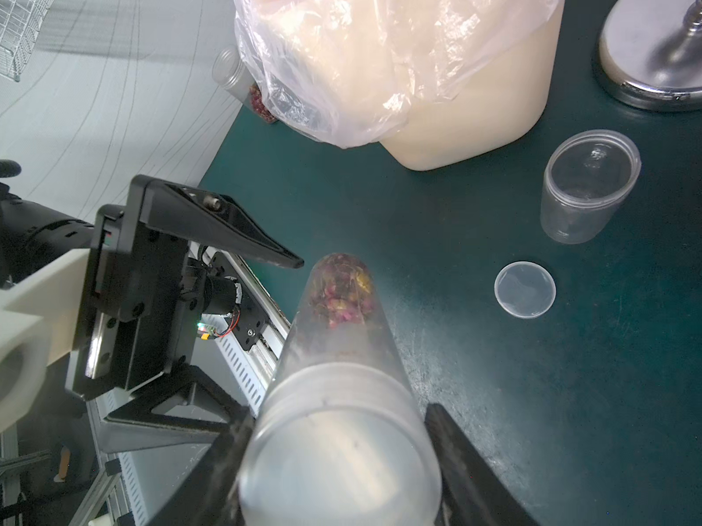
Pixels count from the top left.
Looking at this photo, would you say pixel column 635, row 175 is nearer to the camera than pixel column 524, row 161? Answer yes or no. Yes
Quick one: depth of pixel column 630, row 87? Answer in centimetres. 30.2 cm
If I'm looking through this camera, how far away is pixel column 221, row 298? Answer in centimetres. 48.2 cm
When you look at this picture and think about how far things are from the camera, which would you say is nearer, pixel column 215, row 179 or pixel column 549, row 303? Pixel column 549, row 303
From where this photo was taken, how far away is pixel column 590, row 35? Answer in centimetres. 34.2 cm
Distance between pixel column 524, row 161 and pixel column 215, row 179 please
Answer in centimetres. 58.1 cm
